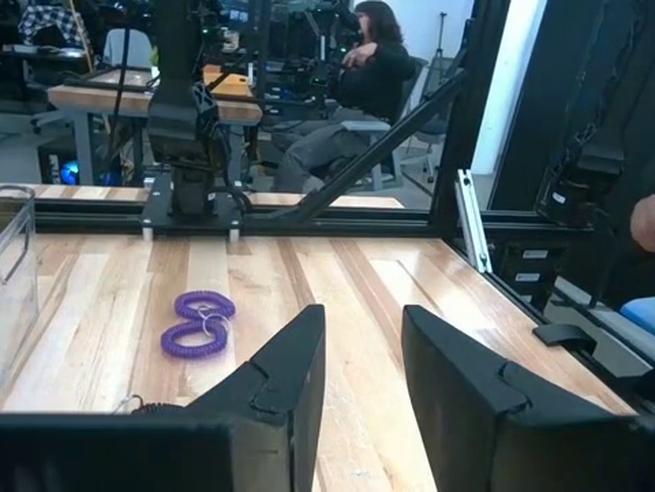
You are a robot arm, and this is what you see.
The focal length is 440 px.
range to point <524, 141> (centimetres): 304
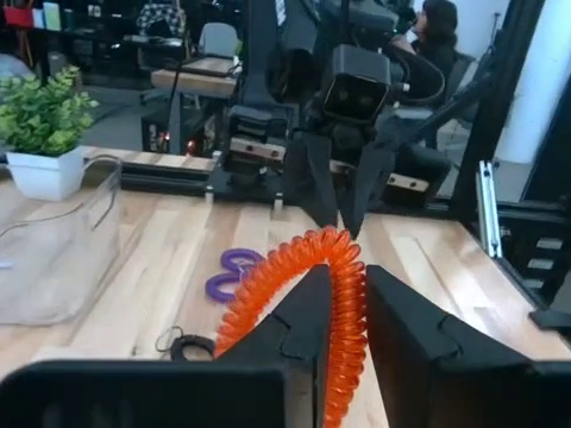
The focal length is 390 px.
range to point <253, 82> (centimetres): 40
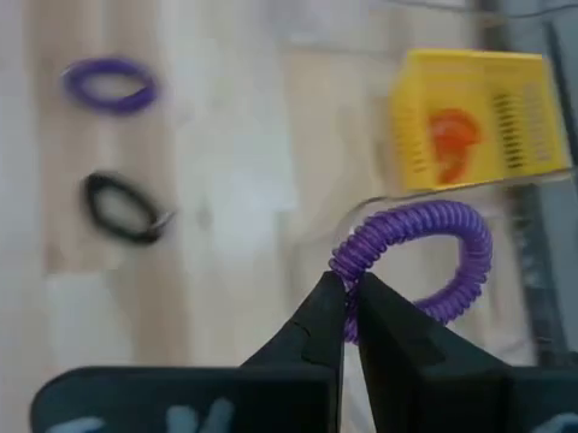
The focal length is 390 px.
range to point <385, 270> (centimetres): 32
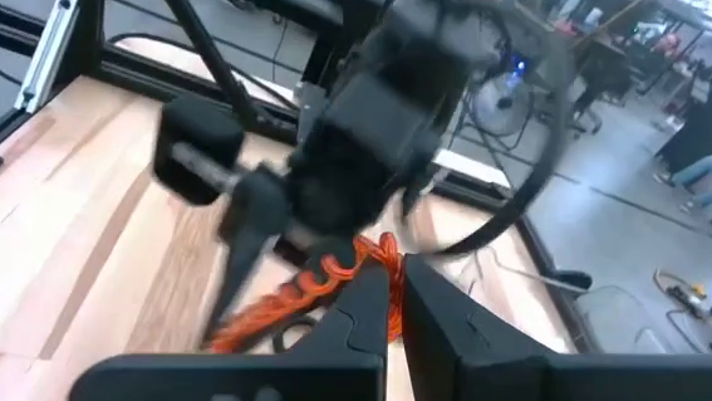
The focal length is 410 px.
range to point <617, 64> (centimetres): 391
